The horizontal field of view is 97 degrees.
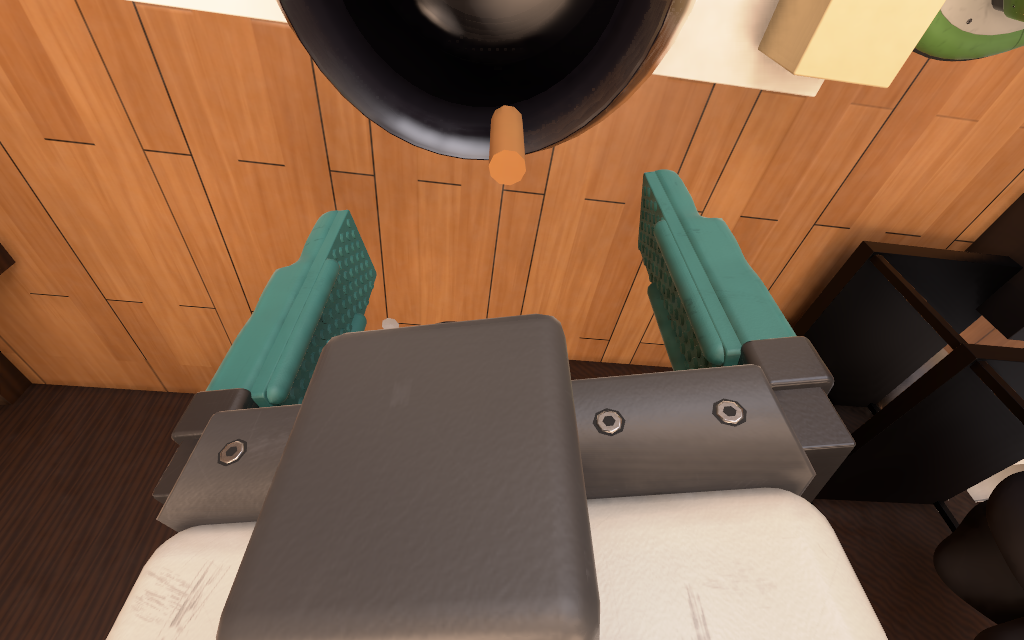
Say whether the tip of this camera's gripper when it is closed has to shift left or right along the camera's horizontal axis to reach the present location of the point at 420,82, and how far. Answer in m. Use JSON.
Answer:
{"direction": "left", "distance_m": 0.075}

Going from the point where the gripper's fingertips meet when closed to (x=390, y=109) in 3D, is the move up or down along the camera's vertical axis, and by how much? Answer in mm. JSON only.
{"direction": "up", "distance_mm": 75}

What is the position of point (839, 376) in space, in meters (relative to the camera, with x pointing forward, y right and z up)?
(1.792, 1.293, -0.223)

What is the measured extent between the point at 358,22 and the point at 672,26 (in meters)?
0.247

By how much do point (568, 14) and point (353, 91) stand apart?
11.31 inches

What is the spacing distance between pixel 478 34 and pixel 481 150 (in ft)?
0.864

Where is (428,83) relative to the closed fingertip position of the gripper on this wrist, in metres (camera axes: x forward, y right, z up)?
(0.244, -0.069, 0.176)

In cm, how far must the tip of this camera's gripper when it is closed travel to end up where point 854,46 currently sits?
41.2

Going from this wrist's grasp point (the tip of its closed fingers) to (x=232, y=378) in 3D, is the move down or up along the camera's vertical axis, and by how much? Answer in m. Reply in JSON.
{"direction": "down", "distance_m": 0.044}

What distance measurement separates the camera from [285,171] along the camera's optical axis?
4.448ft

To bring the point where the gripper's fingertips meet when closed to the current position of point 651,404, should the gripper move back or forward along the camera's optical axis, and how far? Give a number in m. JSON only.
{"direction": "back", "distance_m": 0.085}

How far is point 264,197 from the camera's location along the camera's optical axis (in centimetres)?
141.5

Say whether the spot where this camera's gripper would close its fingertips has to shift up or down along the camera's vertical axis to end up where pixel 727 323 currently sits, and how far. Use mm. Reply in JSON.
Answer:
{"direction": "down", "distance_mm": 32}

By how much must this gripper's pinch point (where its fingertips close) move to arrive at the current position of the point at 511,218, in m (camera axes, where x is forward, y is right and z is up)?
(1.323, 0.003, 0.299)

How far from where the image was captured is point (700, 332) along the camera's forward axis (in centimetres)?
9.5

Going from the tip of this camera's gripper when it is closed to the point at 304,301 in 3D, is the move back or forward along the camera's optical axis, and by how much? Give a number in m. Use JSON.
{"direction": "back", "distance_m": 0.038}

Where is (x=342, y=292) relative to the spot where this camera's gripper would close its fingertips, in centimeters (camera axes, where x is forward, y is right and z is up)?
(-1.8, -4.6, -2.3)

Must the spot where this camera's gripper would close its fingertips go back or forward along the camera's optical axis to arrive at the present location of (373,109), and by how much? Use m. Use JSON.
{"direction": "forward", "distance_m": 0.071}

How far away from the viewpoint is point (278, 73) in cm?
116.8

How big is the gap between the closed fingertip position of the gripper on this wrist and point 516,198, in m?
1.320
